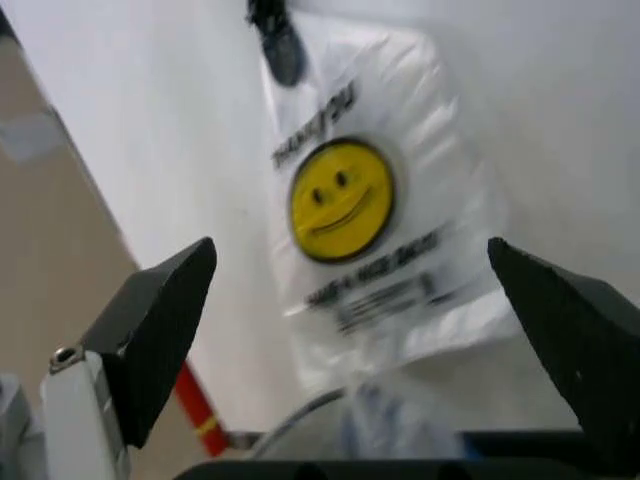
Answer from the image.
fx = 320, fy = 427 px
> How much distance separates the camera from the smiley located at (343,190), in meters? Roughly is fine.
Estimated at 0.39 meters.
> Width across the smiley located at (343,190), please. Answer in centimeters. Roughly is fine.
I'd say 14 centimeters.
